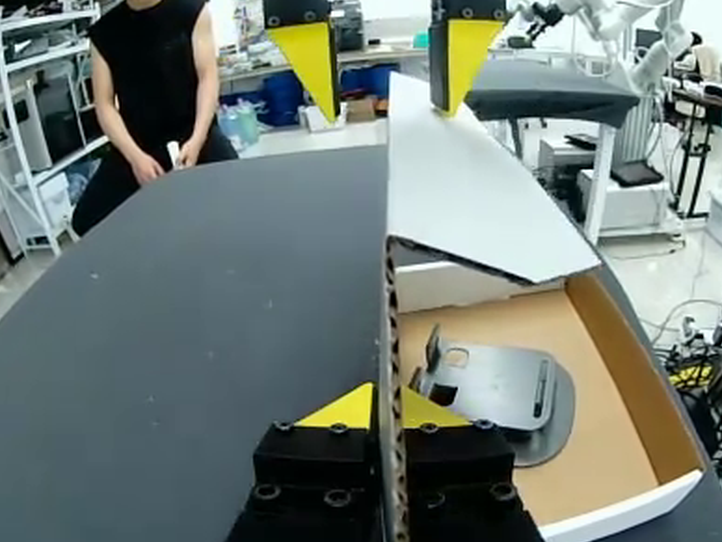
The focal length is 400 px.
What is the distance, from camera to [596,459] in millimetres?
164

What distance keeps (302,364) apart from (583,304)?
0.203m

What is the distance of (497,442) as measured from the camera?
0.078 metres

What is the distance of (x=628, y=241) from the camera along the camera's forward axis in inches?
63.79

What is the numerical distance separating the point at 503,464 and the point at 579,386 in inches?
6.72

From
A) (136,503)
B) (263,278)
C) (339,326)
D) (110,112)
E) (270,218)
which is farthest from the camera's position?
(110,112)

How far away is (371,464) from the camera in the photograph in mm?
76

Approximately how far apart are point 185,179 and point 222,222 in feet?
0.829

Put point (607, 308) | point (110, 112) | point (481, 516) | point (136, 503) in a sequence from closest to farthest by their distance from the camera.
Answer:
point (481, 516)
point (136, 503)
point (607, 308)
point (110, 112)

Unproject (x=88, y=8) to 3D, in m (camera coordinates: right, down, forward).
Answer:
(-2.565, -2.310, 2.329)

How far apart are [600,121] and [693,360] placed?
0.898m

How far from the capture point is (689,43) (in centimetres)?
99.7

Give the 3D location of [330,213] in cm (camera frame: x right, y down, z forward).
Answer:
(-3.6, -6.6, 45.0)

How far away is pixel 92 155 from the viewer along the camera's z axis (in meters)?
2.697

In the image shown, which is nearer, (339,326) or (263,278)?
(339,326)

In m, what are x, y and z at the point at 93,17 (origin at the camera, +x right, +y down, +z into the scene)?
(-2.559, -2.275, 2.455)

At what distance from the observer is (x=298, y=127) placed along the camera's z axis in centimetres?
431.0

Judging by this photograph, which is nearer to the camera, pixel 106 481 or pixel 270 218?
pixel 106 481

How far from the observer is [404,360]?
25.2 cm

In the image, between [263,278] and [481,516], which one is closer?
[481,516]

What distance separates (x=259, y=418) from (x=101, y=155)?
3.572 metres

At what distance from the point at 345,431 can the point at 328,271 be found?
270mm

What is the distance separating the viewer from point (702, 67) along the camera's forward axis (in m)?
2.652
